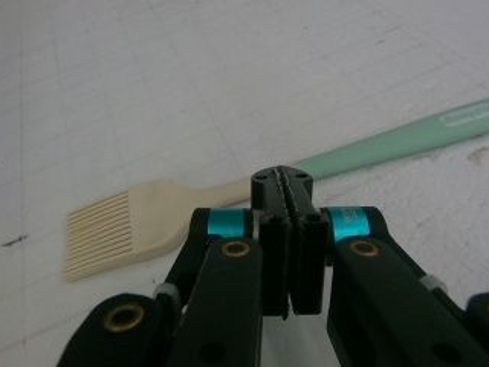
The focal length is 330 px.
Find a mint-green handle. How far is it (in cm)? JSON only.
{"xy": [479, 118], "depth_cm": 13.4}
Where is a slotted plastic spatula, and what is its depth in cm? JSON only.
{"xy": [129, 227], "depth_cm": 13.0}
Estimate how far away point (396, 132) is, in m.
0.137
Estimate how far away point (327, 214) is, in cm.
7.9
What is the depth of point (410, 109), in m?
0.151
